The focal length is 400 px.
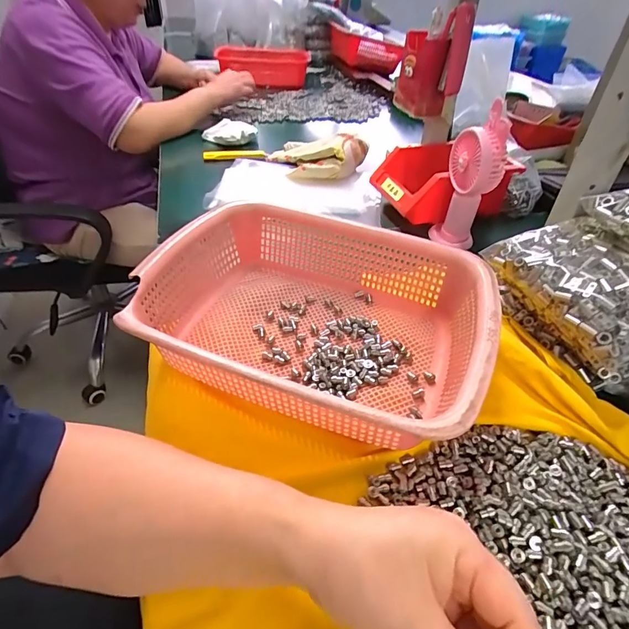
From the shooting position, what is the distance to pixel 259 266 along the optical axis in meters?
0.47

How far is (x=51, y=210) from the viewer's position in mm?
858

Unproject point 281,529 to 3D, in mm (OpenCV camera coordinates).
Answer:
(-16, 105, 196)

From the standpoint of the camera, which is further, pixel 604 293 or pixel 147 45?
pixel 147 45

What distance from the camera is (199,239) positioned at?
0.41 meters

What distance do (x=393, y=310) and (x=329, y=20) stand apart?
150.4 cm

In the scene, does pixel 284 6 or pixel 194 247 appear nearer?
pixel 194 247

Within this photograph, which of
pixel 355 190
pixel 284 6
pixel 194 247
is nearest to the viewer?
pixel 194 247

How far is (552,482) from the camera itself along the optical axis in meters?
0.29

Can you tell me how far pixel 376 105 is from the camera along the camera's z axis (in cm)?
110.0

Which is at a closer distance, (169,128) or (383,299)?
(383,299)

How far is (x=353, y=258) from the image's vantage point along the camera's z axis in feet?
1.43

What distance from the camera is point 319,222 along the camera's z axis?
427 mm

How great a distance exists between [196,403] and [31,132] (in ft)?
2.67

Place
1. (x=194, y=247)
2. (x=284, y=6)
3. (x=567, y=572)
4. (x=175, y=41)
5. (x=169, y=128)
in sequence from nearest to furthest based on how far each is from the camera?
(x=567, y=572) → (x=194, y=247) → (x=169, y=128) → (x=284, y=6) → (x=175, y=41)

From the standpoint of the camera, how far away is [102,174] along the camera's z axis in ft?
2.94

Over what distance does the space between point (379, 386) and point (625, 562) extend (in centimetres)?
19.3

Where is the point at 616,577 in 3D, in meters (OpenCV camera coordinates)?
(0.181, 0.158, 0.241)

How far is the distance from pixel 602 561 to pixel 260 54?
1494mm

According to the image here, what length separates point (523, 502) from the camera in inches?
10.97

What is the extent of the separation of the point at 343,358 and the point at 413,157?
39.3cm

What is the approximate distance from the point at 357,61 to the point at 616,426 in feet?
4.61

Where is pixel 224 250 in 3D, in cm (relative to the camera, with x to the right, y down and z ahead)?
(-9.8, -7.0, 44.1)
